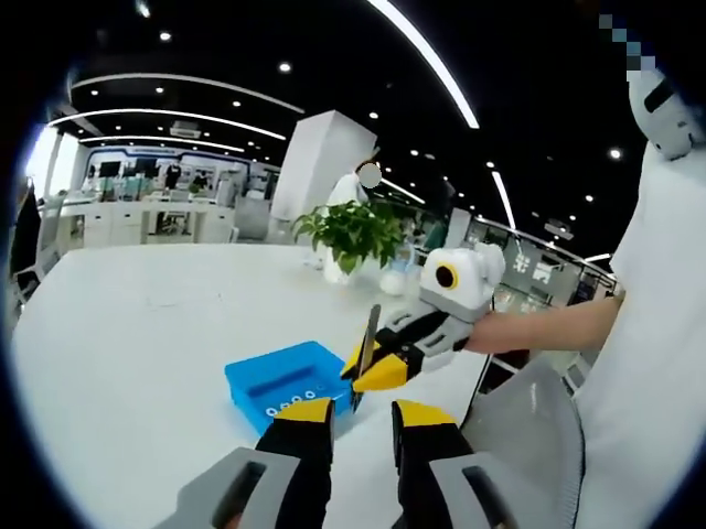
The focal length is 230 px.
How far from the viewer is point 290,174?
3.040 metres

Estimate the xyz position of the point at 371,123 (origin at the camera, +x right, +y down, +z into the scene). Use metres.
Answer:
(0.080, -2.571, 2.991)

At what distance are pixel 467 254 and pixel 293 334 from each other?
0.386 meters

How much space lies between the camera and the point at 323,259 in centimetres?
90.5

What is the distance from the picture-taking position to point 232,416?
234mm

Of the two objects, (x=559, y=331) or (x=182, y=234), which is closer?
(x=559, y=331)

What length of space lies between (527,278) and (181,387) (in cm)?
557.8

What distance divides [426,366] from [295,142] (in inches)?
151.27

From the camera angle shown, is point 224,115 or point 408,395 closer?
point 408,395

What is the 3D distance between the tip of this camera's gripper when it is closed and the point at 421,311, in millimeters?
155

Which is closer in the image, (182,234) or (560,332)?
(560,332)

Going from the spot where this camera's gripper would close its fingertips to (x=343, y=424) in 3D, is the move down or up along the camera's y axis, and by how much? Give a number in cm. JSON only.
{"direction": "down", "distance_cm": 13.6}

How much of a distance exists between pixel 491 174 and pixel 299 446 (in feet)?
15.010

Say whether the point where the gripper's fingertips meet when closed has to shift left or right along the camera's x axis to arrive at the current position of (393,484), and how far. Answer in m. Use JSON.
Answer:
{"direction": "right", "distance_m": 0.029}

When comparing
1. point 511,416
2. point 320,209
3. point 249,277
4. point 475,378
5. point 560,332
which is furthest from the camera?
point 320,209

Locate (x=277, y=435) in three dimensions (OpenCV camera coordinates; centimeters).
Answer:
(-3.3, 5.6, 7.0)

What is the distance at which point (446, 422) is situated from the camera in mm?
77

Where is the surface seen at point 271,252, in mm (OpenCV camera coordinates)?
(-448, -166, 1036)

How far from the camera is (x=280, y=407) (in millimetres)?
280

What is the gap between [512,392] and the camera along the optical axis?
307 millimetres

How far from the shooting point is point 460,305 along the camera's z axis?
0.222 metres

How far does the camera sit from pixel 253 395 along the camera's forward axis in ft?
0.917

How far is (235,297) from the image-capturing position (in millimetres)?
539

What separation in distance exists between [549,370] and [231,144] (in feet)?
19.516

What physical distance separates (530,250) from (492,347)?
5290 mm

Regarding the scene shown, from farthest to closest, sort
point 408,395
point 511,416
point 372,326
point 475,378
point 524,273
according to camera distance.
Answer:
point 524,273 → point 475,378 → point 408,395 → point 511,416 → point 372,326

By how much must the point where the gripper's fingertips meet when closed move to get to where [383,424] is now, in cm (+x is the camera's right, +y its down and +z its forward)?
(2.2, 14.7, 18.9)
